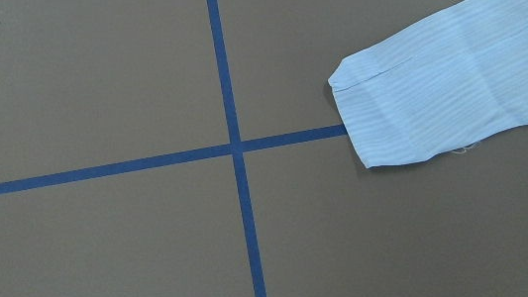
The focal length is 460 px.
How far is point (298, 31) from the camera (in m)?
0.440
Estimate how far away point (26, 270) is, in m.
0.415
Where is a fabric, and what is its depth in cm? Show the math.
Pixel: (463, 77)
Edges: (435, 13), (484, 137)
Size in pixels = sqrt((484 - 435)^2 + (137 - 13)^2) = 133 px
Real size ≈ 12.2 cm
Depth = focal length * real size / size in pixels = 460 * 12.2 / 133 = 42.2 cm
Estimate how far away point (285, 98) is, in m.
0.430
